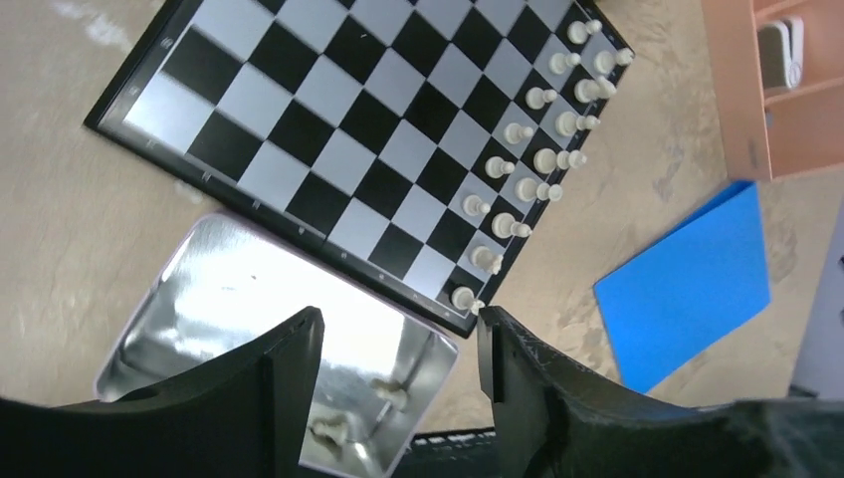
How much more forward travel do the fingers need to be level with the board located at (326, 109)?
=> 16.1 cm
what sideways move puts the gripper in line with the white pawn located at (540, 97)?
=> right by 9.3 cm
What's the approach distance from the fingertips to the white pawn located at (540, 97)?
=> 21.9 cm
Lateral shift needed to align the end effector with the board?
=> left by 5.6 cm
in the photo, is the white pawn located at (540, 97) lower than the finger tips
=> no
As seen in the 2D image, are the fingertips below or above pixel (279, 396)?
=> above
